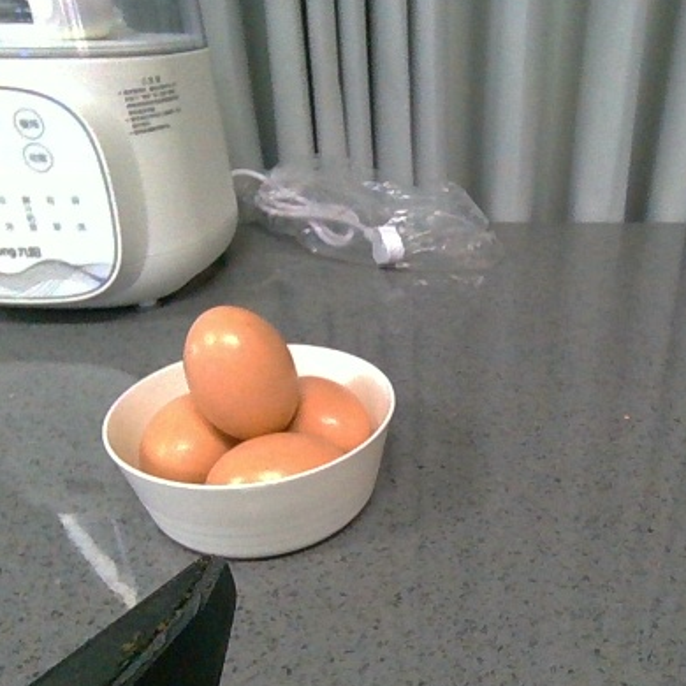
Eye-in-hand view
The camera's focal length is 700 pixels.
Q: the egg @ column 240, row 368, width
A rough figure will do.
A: 4 centimeters
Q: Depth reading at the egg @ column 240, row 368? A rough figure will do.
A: 27 centimeters
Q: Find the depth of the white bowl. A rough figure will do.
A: 26 centimeters
